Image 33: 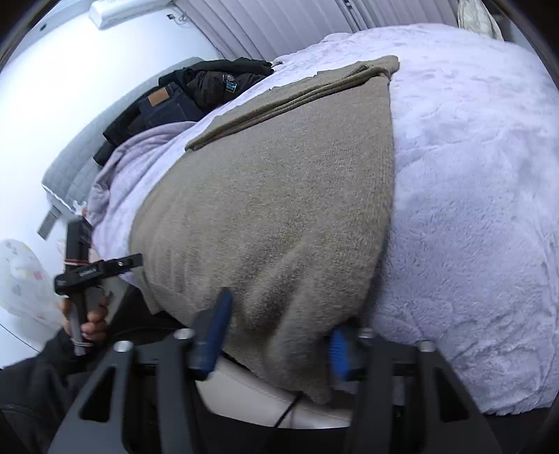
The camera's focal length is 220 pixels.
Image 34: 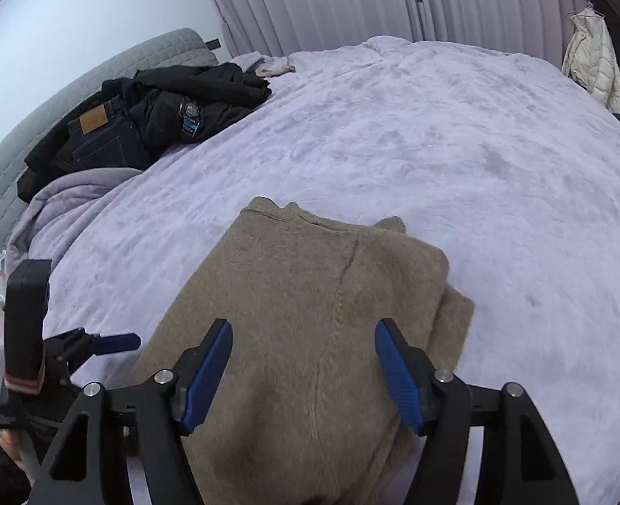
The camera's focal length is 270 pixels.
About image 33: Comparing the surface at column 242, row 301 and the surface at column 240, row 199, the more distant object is the surface at column 240, row 199.
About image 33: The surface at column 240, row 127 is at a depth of 28.6 centimeters.
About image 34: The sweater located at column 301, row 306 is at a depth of 18.6 centimeters.
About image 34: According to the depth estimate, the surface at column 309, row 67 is 86.7 centimeters from the camera.
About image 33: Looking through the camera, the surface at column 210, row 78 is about 65.3 centimeters away.
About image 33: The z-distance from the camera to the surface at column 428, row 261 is 7.0 centimeters.
